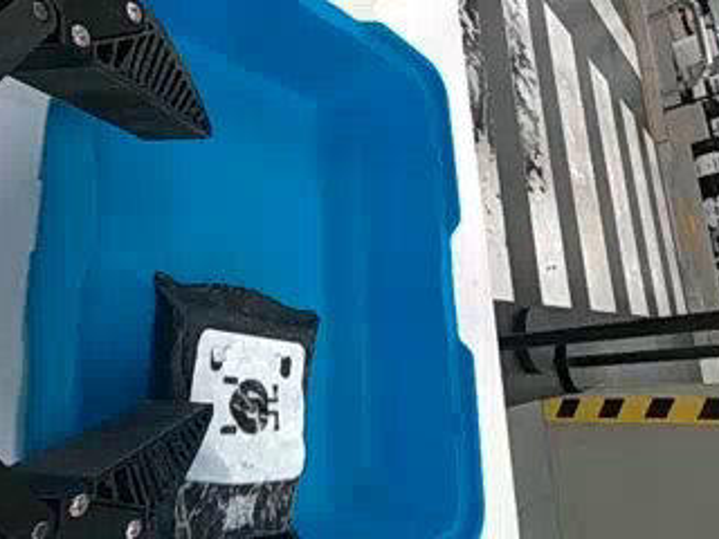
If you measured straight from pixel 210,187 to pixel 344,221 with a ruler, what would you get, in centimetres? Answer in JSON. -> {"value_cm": 10.4}
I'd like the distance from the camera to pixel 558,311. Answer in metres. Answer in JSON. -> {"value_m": 2.577}
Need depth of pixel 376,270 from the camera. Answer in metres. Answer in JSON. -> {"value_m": 0.350}
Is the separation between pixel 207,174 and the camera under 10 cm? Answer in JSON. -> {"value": false}
